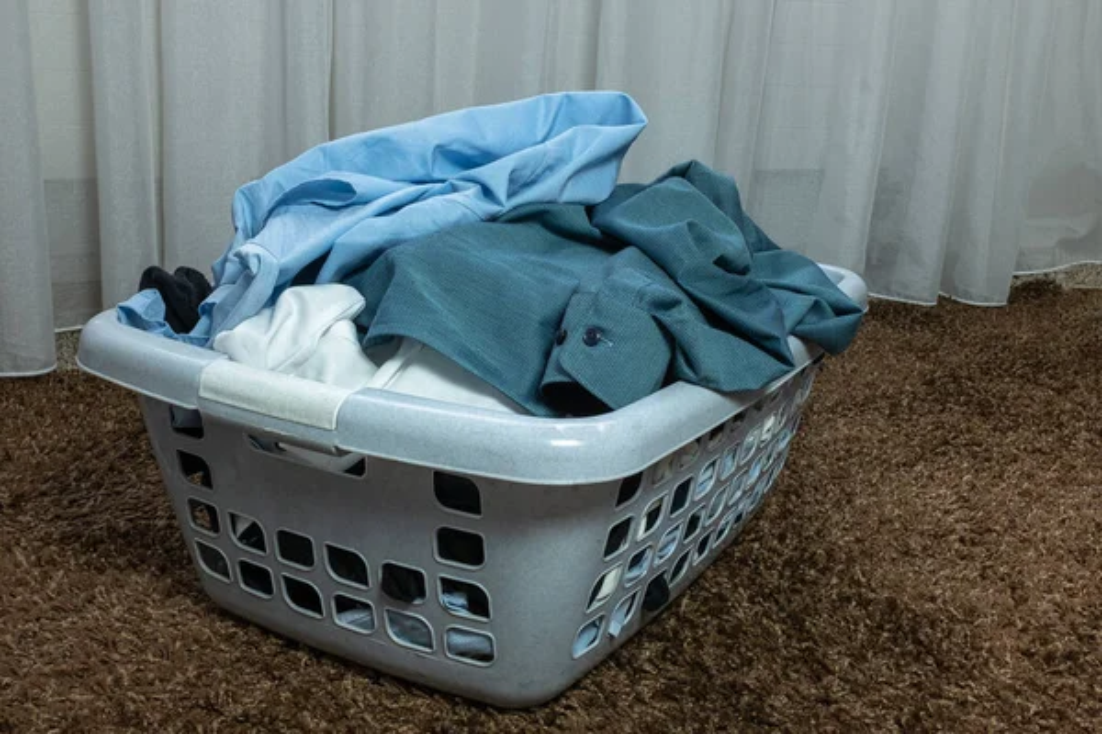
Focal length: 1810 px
Input: Tell me how far into the scene the pile of laundry at (498, 268) sits, measured from the camera.
Output: roughly 136 centimetres
Input: Checking: how far is the light blue shirt at (404, 195) from my camera right now?
Output: roughly 146 centimetres
Input: Less than 300 centimetres between the lens and the gray plastic laundry basket at (449, 509)? Yes or no?
Output: yes
Input: Is pixel (13, 494) or the teal folded shirt at (610, 298) the nearer one?
Output: the teal folded shirt at (610, 298)
Input: Give me the range from the camera to pixel (65, 65).
Output: roughly 193 centimetres
Input: Pixel (76, 208) — depth?
Output: roughly 200 centimetres
Input: What's the depth of pixel (215, 17) in this frame?
Output: roughly 192 centimetres
